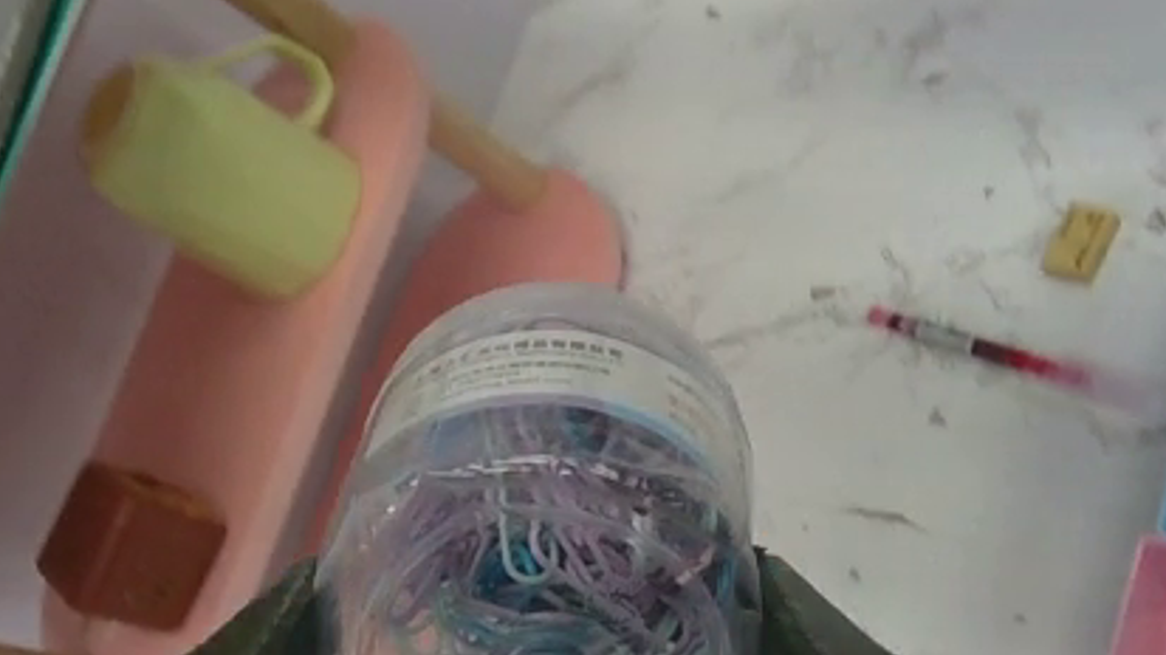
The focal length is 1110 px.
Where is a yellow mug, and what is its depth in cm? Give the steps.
Position in the image: (238, 179)
Edges: (123, 68), (351, 220)
Apparent span = √((351 - 123)² + (220 - 68)²) = 274 px
Actual span ≈ 11.8 cm
Distance from the camera = focal length × actual span / apparent span = 1110 × 11.8 / 274 = 47.8 cm
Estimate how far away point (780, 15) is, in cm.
66.9
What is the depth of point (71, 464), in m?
0.641
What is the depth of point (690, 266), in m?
0.653
